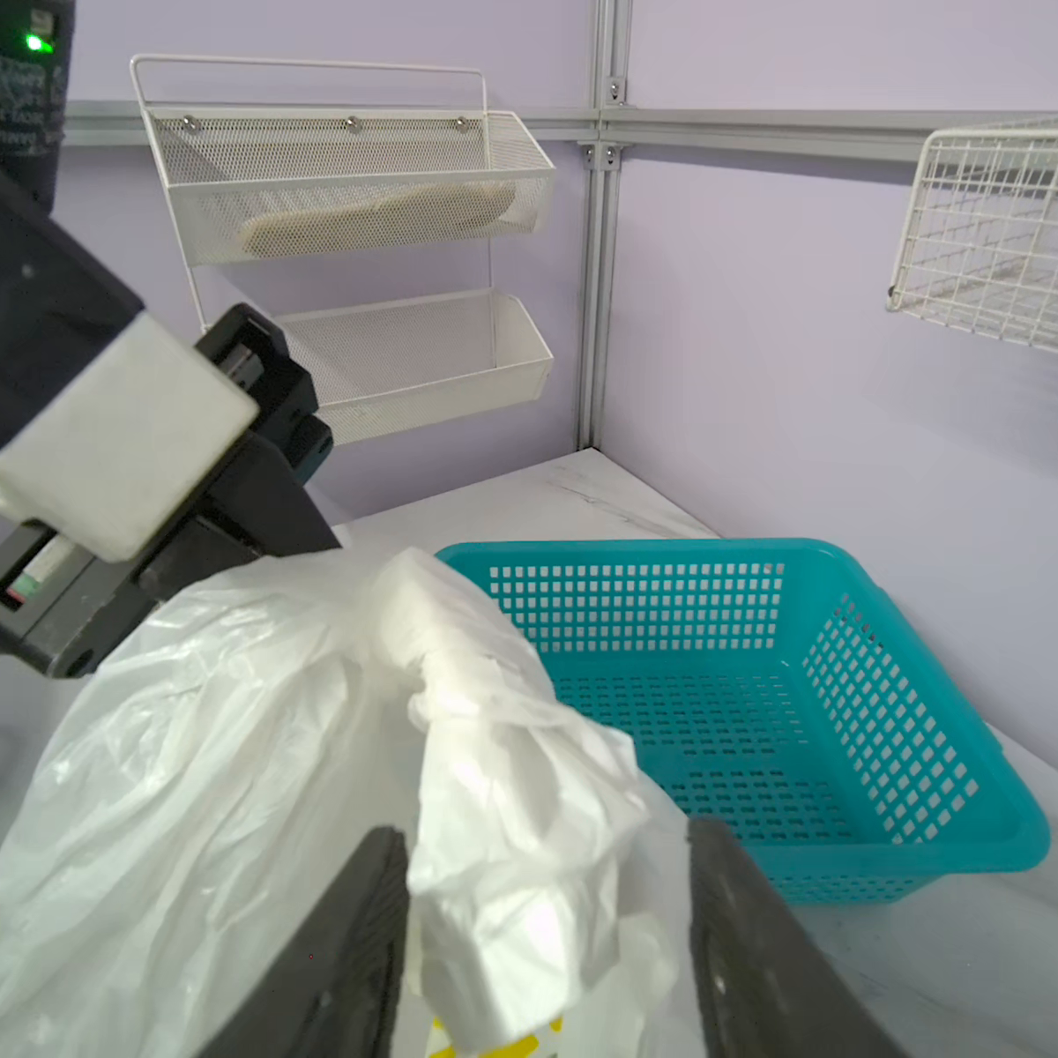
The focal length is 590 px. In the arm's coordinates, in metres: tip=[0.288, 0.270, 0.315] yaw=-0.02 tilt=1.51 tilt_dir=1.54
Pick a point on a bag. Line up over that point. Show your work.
Bag: pixel (507, 751)
Where the gripper would land: (532, 850)
Error right in the picture ~ -0.004 m
Error up in the picture ~ 0.012 m
Picture right, in the arm's axes = (cos(yaw), sin(yaw)) = (cos(-0.02), sin(-0.02)) = (1.000, -0.020)
Picture up, in the arm's axes = (-sin(yaw), cos(yaw)) = (0.020, 1.000)
Move = error right * picture right + error up * picture up = -0.004 * (1.000, -0.020) + 0.012 * (0.020, 1.000) = (-0.004, 0.012) m
Goal = tip + move = (0.288, 0.270) + (-0.004, 0.012) = (0.284, 0.282) m
Length of the move = sqrt((-0.004)**2 + 0.012**2) = 0.013 m
Lined up to begin with (within 0.02 m)? 0.013 < 0.02, so yes
